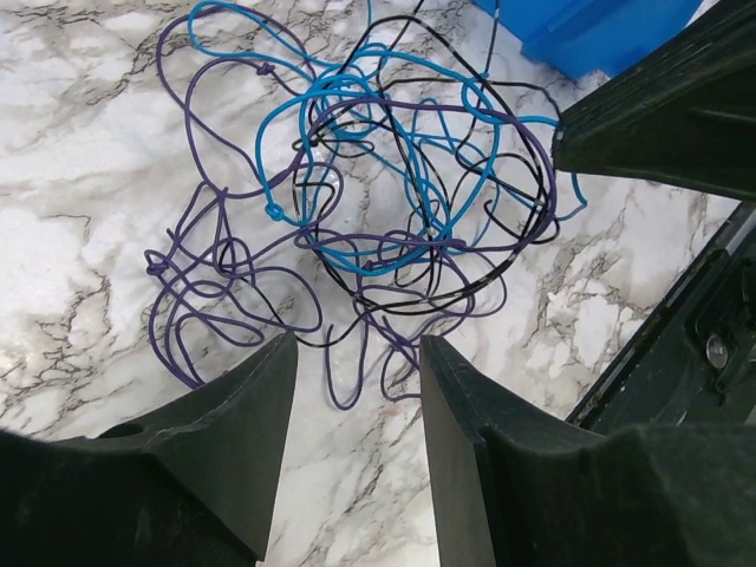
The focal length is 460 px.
Checking: how far is the blue bin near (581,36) from my camera right now? Reply in plain English.
Answer: Maybe 0.298 m.
Tell me whether the blue bin sits left of the fingers. True or false?
Answer: False.
